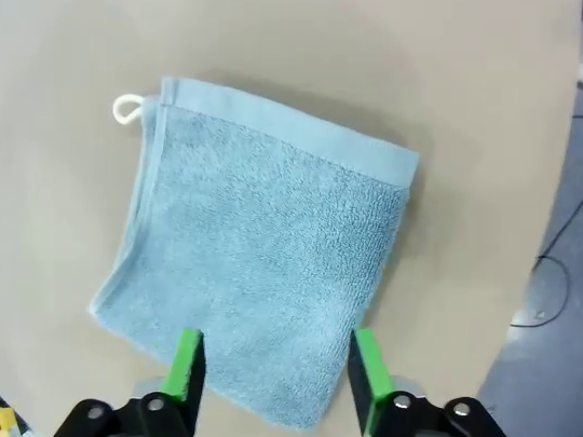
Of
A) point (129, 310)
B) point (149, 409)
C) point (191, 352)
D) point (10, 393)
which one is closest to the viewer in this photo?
point (149, 409)

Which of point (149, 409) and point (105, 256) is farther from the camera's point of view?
point (105, 256)

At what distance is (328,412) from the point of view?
0.234 meters

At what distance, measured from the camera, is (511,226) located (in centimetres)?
19.0

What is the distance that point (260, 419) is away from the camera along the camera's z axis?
0.824 ft

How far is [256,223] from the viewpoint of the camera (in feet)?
0.708

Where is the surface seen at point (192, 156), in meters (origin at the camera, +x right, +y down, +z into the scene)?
(-0.059, -0.037, 0.226)

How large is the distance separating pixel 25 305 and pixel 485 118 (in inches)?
17.07

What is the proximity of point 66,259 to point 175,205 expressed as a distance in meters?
0.150

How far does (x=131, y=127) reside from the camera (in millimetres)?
266

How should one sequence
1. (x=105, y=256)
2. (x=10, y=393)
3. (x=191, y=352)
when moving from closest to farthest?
(x=191, y=352) → (x=105, y=256) → (x=10, y=393)

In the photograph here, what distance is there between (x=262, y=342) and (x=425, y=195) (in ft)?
0.401

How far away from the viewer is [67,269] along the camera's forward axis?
30.3 cm

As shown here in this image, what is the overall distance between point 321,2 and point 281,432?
284 millimetres

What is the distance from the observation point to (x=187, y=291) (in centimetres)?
23.1

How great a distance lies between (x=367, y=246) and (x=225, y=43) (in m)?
0.157

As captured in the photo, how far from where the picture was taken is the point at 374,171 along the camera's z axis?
0.598 feet

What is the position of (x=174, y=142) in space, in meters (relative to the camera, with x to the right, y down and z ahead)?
(-0.071, -0.046, 0.228)

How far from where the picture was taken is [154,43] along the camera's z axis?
0.253 meters

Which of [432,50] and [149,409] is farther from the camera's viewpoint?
[432,50]

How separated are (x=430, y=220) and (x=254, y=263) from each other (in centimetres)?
10.1

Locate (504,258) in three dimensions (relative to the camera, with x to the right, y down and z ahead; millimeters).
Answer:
(117, 21, 193)

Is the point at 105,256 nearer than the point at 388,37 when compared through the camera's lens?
No
